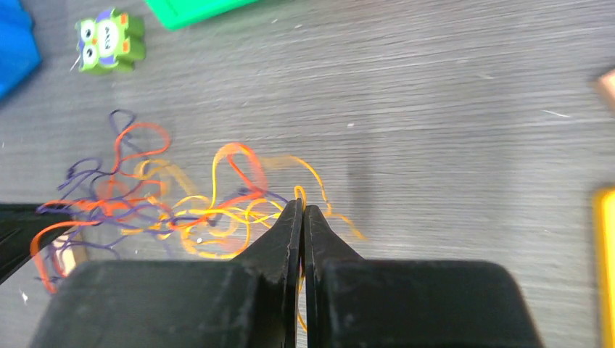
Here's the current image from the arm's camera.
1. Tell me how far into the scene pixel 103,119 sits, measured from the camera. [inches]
Maybe 12.8 in.
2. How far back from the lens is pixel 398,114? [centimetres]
Roughly 22.6 cm.
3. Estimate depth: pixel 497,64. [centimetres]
The camera is 20.4 cm from pixel 497,64.
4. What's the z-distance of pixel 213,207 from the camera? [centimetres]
Somewhere near 28.3 cm.
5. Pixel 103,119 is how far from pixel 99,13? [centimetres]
My estimate is 11.0 cm.
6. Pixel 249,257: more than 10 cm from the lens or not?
nope
